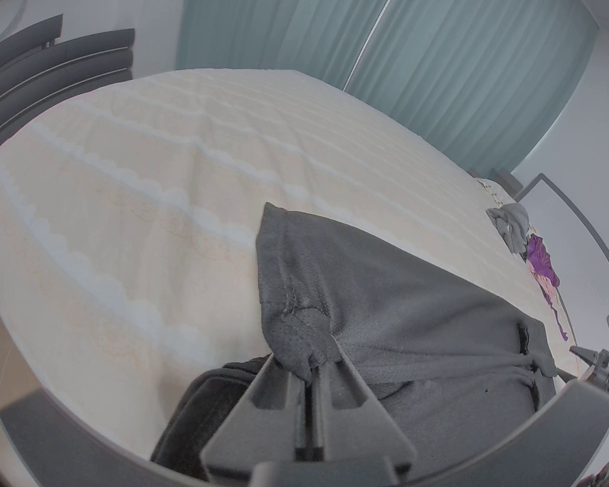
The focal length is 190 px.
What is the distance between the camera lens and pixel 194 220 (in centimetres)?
12.5

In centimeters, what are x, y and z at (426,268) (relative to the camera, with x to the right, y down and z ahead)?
(12.8, 2.7, 18.1)

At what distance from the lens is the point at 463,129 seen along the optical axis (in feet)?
3.574

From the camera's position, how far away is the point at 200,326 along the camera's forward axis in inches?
3.61

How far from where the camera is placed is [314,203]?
0.186 meters

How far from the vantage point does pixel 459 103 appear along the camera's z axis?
95.3 cm

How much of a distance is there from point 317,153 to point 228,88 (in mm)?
279

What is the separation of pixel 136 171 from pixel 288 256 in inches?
5.87

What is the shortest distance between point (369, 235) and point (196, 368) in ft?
0.546

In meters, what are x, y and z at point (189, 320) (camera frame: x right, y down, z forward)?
(-0.062, 0.041, 0.091)

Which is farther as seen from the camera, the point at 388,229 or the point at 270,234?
the point at 388,229

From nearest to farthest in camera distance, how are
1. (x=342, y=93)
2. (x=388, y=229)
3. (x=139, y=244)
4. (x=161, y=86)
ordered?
(x=139, y=244) < (x=388, y=229) < (x=161, y=86) < (x=342, y=93)

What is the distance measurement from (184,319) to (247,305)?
1.41 inches

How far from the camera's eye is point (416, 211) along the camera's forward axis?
10.64 inches

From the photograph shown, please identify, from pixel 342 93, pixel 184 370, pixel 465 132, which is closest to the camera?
pixel 184 370

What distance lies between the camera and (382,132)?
20.95 inches

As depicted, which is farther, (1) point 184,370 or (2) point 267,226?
(2) point 267,226

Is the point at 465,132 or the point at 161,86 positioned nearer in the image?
the point at 161,86

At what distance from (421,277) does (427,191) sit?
0.890ft

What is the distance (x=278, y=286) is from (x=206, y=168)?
0.128m

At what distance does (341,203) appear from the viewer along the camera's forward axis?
204 millimetres

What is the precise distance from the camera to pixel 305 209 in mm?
175

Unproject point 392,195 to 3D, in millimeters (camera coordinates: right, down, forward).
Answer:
(130, -70, 267)
